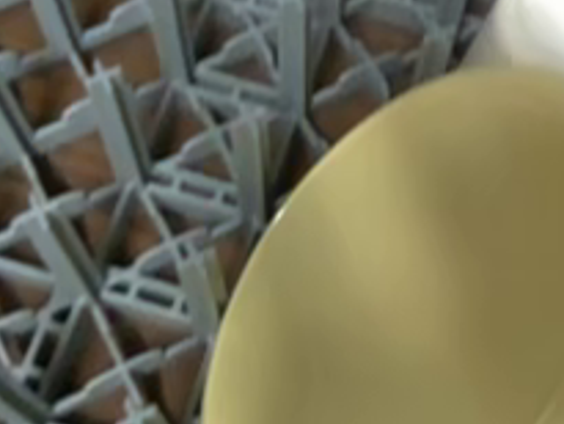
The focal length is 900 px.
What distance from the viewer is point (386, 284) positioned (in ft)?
0.863

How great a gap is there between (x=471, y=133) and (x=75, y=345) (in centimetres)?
18.2

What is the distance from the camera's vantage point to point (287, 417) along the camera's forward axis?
26.6 cm

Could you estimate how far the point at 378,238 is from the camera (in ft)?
0.907

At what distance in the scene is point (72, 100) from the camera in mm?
407

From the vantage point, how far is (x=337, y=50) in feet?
1.367

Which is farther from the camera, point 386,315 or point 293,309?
point 293,309

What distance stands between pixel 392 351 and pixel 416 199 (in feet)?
0.166

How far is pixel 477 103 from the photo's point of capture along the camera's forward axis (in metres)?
0.269

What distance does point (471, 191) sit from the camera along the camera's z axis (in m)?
0.253

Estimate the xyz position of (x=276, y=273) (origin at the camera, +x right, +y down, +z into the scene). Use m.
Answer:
(-0.001, 0.022, 0.309)

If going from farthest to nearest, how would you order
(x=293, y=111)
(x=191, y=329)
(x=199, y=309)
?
(x=293, y=111), (x=191, y=329), (x=199, y=309)

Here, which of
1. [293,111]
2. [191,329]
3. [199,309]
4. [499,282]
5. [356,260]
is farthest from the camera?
[293,111]

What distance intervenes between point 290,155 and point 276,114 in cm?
1.9

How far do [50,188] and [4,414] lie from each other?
4.29 inches

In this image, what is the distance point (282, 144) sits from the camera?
0.392 metres

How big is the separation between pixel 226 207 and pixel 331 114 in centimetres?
6.9

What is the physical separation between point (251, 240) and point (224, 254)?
1.4cm

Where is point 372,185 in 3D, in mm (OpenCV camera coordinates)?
(30, -8, 292)

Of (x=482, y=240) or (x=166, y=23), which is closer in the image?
(x=482, y=240)

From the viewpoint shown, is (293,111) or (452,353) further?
(293,111)

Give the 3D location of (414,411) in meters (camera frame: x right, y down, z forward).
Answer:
(0.034, 0.052, 0.227)

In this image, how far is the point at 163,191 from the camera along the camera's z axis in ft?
1.241
